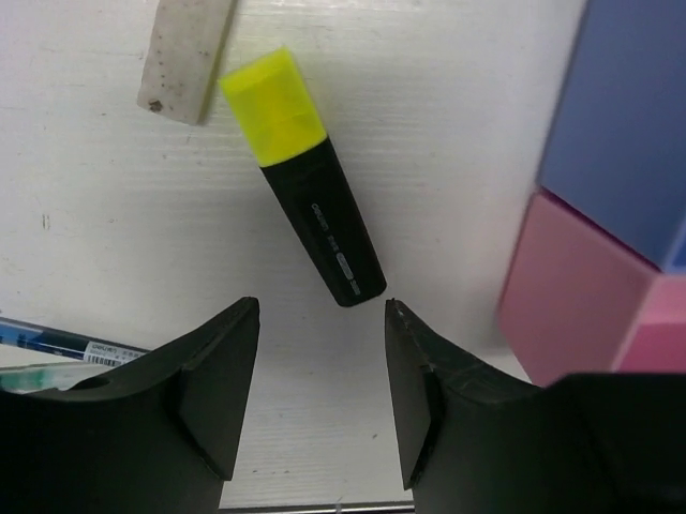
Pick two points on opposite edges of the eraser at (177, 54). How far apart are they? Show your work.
Actual span ≈ 2.2 cm
Edges: (149, 48), (219, 64)
Apparent span = sqrt((219 - 149)^2 + (64 - 48)^2) = 72 px
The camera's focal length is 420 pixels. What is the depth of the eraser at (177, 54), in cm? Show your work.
Distance from the camera = focal length * actual span / apparent span = 420 * 2.2 / 72 = 12.8 cm
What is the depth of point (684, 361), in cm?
19.4
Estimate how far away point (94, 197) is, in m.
0.165
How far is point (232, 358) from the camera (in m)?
0.114
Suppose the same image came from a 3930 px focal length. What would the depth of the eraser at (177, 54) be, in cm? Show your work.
Distance from the camera = focal length * actual span / apparent span = 3930 * 2.2 / 72 = 120.1 cm
